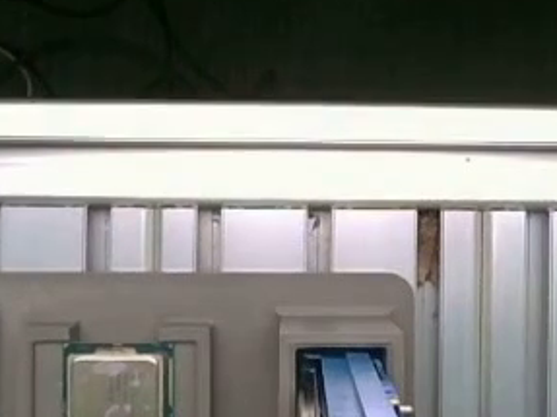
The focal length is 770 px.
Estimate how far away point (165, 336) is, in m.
0.259
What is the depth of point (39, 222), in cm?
27.5
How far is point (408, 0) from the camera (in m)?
1.119
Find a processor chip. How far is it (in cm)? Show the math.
Location: (117, 386)
Endpoints: (65, 398), (171, 398)
Size in pixels = 171 - 65 = 106 px
Physical size ≈ 3.6 cm
Depth = focal length * physical size / size in pixels = 770 * 3.6 / 106 = 26.2 cm
